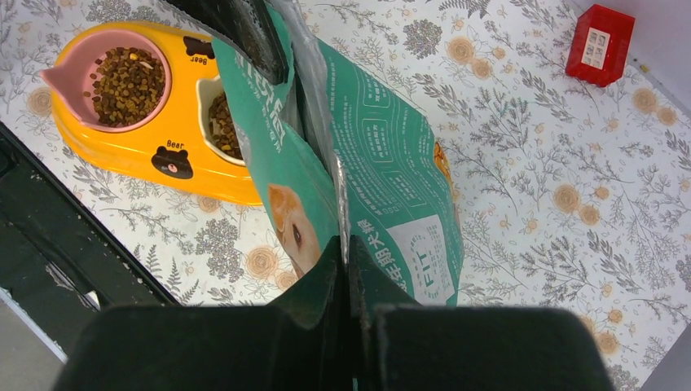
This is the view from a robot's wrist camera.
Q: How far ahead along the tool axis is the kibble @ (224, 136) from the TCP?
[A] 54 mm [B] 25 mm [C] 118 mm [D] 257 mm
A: D
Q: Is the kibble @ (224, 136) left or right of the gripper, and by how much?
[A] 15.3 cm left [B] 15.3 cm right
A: A
